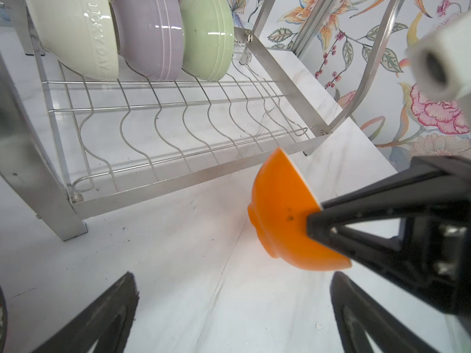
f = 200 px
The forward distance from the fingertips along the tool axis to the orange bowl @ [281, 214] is 6 cm.
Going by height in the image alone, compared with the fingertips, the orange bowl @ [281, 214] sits higher.
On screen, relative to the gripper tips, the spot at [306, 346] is lower.
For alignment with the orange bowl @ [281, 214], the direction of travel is right.
